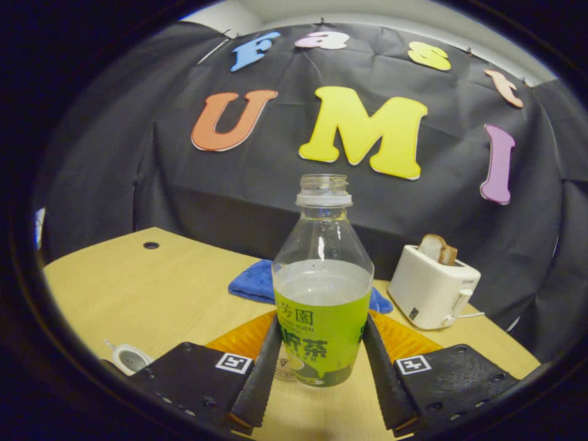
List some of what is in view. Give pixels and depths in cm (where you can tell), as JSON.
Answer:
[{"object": "water bottle", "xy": [323, 288]}, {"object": "toaster", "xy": [433, 286], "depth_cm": 29.5}]

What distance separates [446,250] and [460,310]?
0.165m

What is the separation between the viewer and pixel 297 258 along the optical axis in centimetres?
10.0

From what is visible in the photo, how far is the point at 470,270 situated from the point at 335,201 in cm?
39.8

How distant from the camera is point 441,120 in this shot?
41.4cm

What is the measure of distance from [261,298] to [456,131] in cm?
76.6

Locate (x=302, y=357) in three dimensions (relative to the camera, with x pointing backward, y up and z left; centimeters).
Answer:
(-9.9, -10.1, -0.1)

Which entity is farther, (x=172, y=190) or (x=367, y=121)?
(x=172, y=190)

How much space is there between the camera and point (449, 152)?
0.417 metres

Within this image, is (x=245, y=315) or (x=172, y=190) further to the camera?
(x=172, y=190)

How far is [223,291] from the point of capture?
39.1 cm

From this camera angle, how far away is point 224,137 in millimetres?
636

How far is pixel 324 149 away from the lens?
0.547 metres

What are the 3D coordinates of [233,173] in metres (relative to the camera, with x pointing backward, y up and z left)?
(-0.626, 0.179, 0.210)

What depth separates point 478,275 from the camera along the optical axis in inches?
9.75

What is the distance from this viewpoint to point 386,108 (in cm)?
47.1

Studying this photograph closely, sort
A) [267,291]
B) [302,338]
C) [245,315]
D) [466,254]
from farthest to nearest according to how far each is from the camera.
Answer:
[466,254], [267,291], [245,315], [302,338]

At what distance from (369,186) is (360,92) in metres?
0.377
